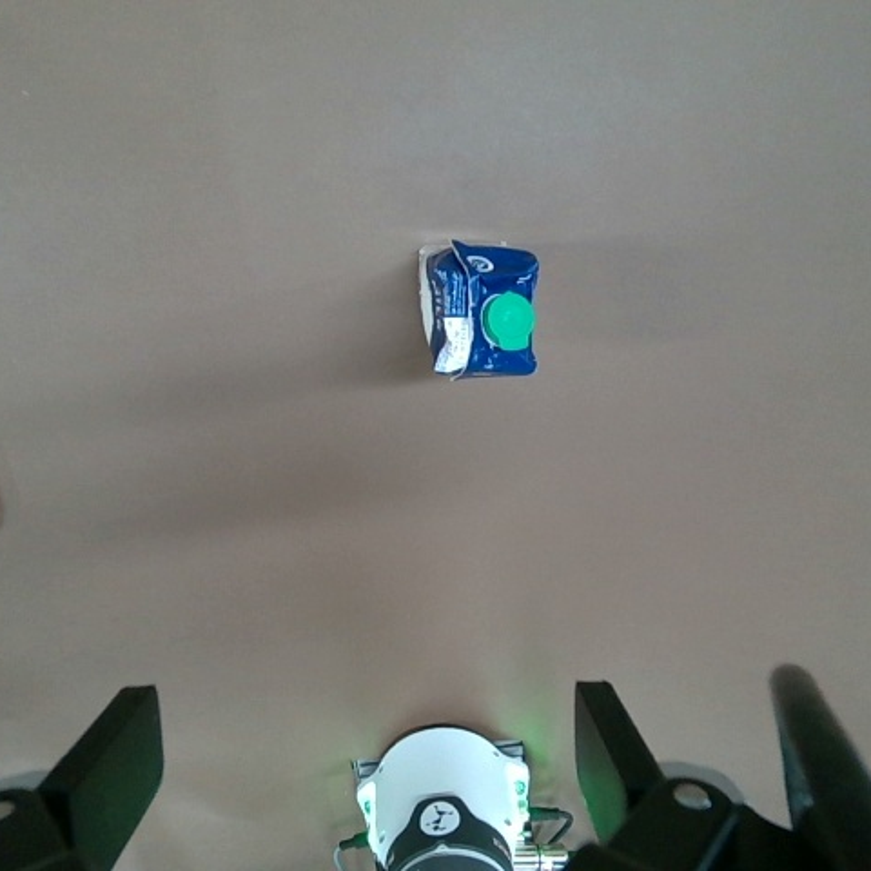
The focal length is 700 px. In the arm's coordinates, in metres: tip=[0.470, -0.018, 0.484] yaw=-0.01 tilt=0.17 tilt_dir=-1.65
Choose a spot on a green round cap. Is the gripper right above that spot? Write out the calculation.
Green round cap: pixel (508, 316)
Going straight down, the gripper lands at: (402, 352)
Offset right in the image ≈ 0.068 m
Offset up in the image ≈ 0.055 m
Image right, in the arm's axes = (cos(yaw), sin(yaw)) = (cos(-0.01), sin(-0.01)) = (1.000, -0.010)
Image up, in the arm's axes = (-sin(yaw), cos(yaw)) = (0.010, 1.000)
Move = offset right × image right + offset up × image up = 0.068 × (1.000, -0.010) + 0.055 × (0.010, 1.000) = (0.069, 0.054) m
Goal = tip + move = (0.470, -0.018) + (0.069, 0.054) = (0.539, 0.036) m
Length of the move = √(0.069² + 0.054²) = 0.088 m
Lined up (within 0.02 m)? 0.088 ≥ 0.02, so no
